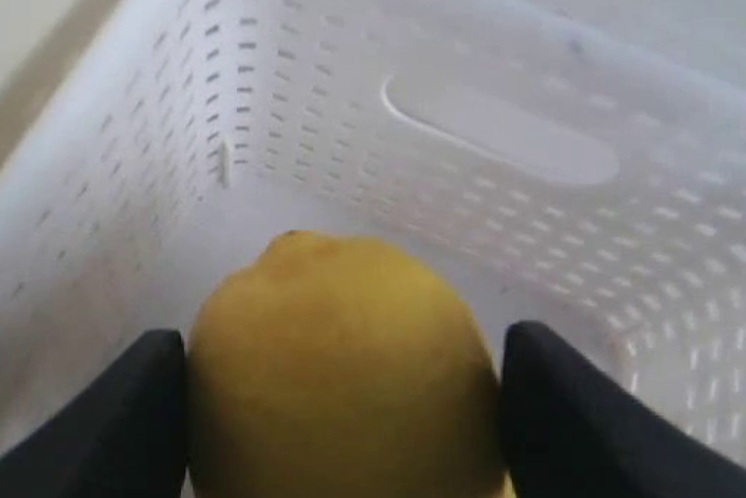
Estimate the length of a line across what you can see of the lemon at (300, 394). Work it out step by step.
True span ≈ 4.9 cm
Edges: (190, 394), (496, 394)
Apparent span = 496 - 190 = 306 px
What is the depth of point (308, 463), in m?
0.10
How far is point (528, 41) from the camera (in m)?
0.14
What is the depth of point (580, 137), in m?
0.16
